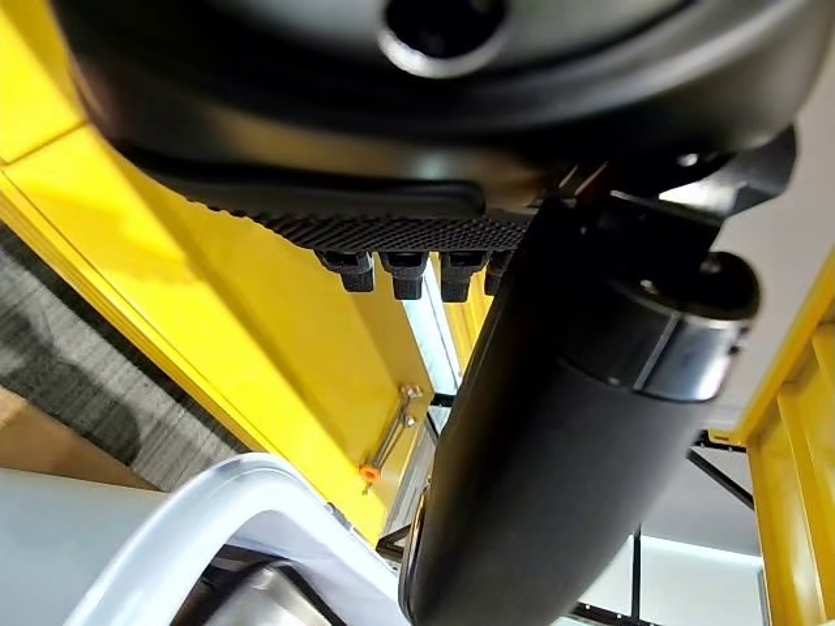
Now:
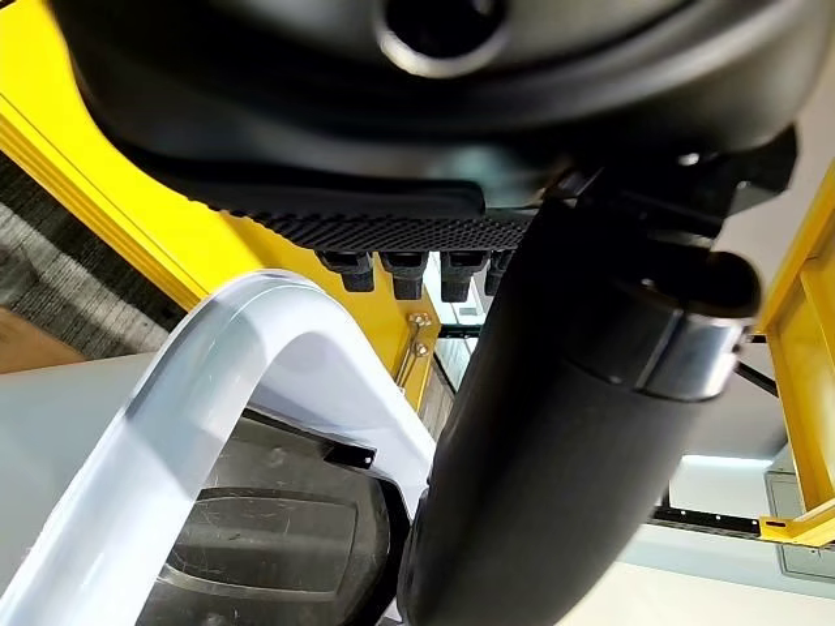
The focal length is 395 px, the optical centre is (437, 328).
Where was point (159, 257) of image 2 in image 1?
[165, 341]
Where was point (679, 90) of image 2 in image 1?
on the gripper
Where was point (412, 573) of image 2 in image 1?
on the gripper
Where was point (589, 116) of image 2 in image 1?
on the gripper
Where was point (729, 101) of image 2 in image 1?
on the gripper
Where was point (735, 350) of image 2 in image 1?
on the gripper
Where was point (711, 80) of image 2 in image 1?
on the gripper
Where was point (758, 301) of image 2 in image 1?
on the gripper
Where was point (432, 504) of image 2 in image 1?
on the gripper
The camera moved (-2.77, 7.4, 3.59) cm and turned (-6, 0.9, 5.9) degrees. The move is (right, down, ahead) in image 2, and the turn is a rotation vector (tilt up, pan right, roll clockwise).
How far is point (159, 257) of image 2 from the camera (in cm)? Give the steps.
Match in image 1: (165, 341)
Lens distortion: small
With the camera's turn undone = (165, 341) rotated by (6, -0.9, -5.9) degrees = (157, 328)
Disparity in y = 328 − 257 = 71 px
Pixels from centre = 328 − 328 = 0 px
Depth = (focal length × move down − pixels from centre × move ahead) ÷ disparity = (395 × 7.4 − 0 × 3.59) ÷ 71 = (2923 − 0) ÷ 71 = 2923 ÷ 71 = 41.2 cm
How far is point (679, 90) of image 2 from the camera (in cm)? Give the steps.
Match in image 1: it moves with the camera, so can't triangulate
Depth by eye ≈ 4.2 cm
